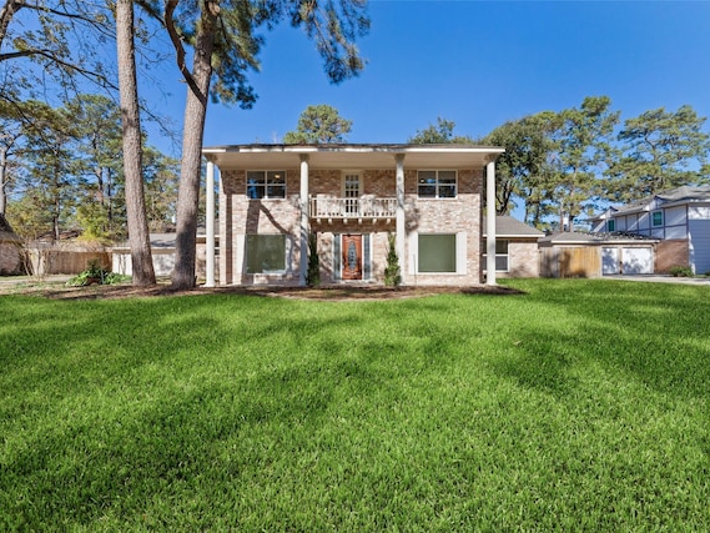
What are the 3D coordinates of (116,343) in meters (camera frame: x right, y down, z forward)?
(-2.96, 0.96, 4.07)

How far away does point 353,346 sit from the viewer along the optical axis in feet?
13.0

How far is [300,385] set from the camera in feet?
9.60

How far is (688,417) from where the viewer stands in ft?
7.80

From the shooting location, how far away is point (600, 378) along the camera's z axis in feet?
10.0

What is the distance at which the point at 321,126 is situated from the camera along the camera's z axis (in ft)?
98.7

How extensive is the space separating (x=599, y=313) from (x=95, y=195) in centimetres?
3481

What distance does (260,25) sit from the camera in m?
11.0

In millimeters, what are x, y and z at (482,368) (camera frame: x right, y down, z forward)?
(1280, 1026, 3281)

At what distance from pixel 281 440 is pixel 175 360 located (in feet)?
6.59

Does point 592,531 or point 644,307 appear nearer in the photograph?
point 592,531

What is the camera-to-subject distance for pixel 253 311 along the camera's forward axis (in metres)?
5.91

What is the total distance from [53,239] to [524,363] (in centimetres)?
3510

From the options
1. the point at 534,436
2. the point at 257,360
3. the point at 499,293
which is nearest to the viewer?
the point at 534,436

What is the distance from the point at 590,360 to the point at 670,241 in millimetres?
26354

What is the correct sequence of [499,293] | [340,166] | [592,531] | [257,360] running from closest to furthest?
1. [592,531]
2. [257,360]
3. [499,293]
4. [340,166]

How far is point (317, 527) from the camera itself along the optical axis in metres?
1.52

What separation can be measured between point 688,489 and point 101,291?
10556 mm

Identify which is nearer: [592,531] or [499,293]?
[592,531]

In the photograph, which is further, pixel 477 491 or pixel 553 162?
pixel 553 162

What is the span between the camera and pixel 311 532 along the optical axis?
1.49 m

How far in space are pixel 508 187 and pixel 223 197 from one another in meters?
23.1

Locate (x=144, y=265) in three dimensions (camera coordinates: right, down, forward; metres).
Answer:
(-6.05, -0.04, 9.38)
